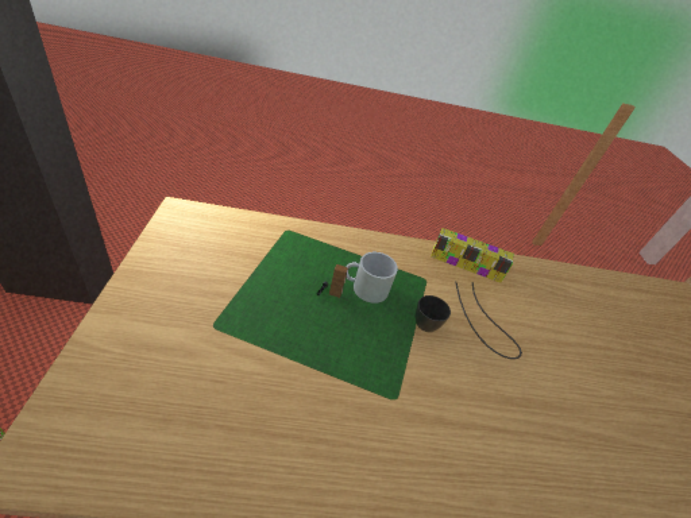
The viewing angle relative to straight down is 48°.
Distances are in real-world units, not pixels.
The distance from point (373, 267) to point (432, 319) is 21.1 cm.
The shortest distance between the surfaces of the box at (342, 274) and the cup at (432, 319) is 19.4 cm.
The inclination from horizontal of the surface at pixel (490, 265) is 89°.
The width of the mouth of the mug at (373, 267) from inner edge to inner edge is 9.0 cm.
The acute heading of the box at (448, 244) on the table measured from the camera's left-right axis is 20°.
